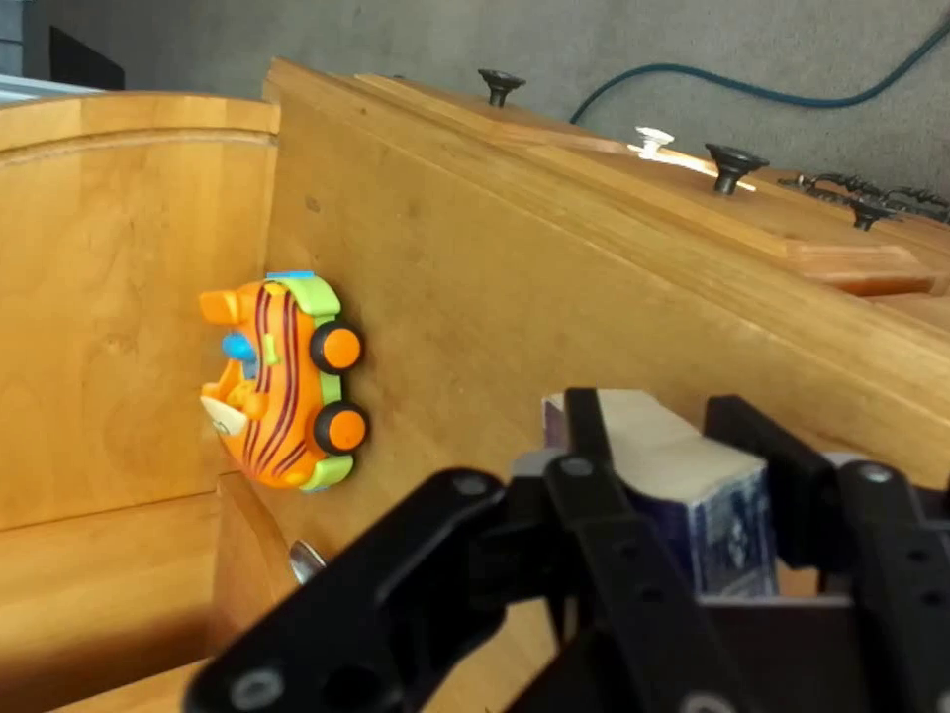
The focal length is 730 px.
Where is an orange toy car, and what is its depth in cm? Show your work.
Pixel: (287, 391)
Opposite edges: (276, 273), (290, 489)
Size in the image = √((290 - 276)² + (489 - 273)²) = 216 px
Actual size ≈ 11.6 cm
Distance from the camera = focal length · actual size / size in the image = 730 · 11.6 / 216 = 39.2 cm
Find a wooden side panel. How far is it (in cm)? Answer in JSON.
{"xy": [80, 327], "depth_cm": 43.1}
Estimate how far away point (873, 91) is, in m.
0.899
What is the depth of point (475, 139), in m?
0.330
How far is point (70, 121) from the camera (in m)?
0.383
